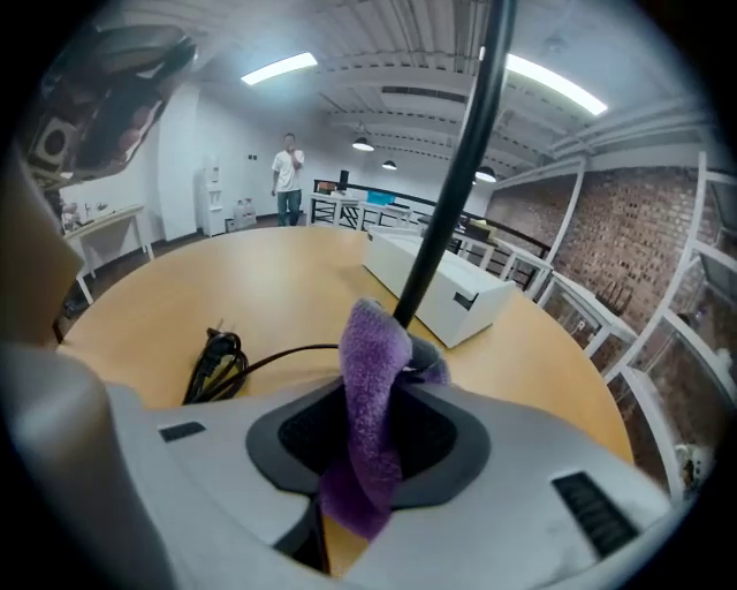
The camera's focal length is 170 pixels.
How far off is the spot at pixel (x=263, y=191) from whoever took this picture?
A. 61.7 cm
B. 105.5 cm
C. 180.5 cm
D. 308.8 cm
D
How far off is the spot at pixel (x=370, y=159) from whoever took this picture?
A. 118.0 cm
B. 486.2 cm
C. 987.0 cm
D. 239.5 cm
B
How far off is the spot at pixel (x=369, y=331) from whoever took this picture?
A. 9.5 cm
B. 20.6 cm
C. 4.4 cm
A
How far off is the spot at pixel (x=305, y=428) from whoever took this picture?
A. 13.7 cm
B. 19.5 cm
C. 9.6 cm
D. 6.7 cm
D
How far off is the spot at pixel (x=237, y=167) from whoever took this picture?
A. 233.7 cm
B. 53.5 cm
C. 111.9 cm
A
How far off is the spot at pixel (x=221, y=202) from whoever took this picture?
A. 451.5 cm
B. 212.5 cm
B
